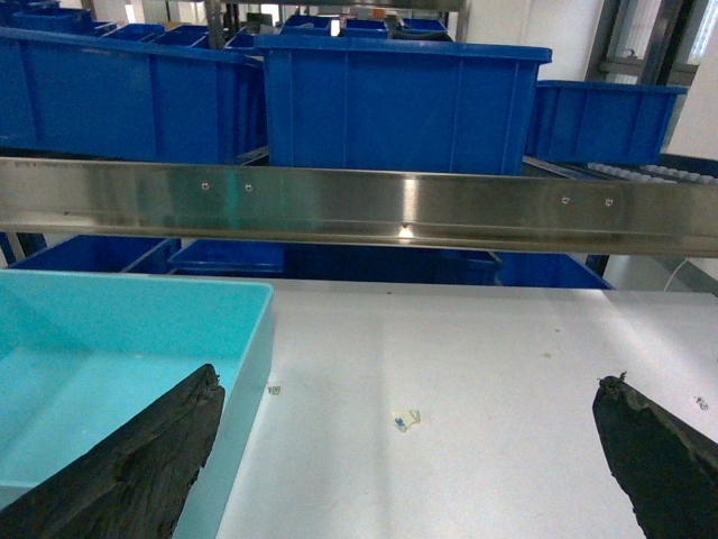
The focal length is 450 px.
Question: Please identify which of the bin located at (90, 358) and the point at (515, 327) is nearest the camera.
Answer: Of the bin located at (90, 358) and the point at (515, 327), the lower depth value goes to the bin located at (90, 358).

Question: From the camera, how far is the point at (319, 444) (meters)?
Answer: From the viewpoint of this photo, the point at (319, 444) is 0.409 meters away.

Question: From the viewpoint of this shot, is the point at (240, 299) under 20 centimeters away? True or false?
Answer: false

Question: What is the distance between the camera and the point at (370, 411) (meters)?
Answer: From where the picture was taken, the point at (370, 411) is about 0.446 meters away.

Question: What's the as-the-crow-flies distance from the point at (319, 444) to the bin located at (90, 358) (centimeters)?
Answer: distance from the point at (319, 444) to the bin located at (90, 358) is roughly 27.8 centimeters

